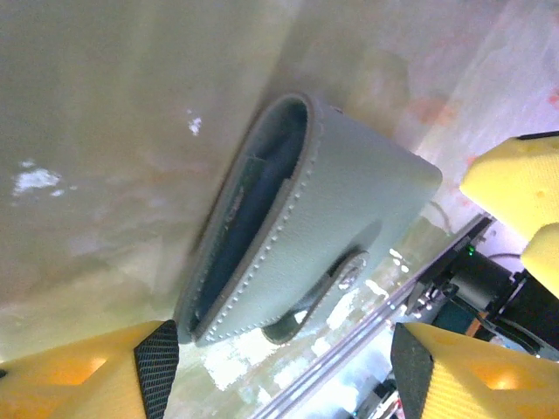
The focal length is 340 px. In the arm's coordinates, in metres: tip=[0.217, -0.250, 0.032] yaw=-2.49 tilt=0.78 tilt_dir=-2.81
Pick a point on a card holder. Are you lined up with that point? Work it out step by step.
Card holder: pixel (323, 227)
Going straight down, the gripper lands at: (262, 296)
Gap right in the picture ≈ 0.021 m
Gap up in the picture ≈ 0.017 m
Picture right, in the arm's axes = (cos(yaw), sin(yaw)) = (cos(-2.49), sin(-2.49)) = (-0.795, -0.606)
Picture up, in the arm's axes = (-sin(yaw), cos(yaw)) = (0.606, -0.795)
Move = gap right · picture right + gap up · picture up = 0.021 · (-0.795, -0.606) + 0.017 · (0.606, -0.795) = (-0.006, -0.026) m
Target = tip + move = (0.217, -0.250) + (-0.006, -0.026) = (0.211, -0.276) m
Distance to move = √((-0.006)² + (-0.026)²) = 0.027 m
Lined up (within 0.02 m)? 0.027 ≥ 0.02, so no
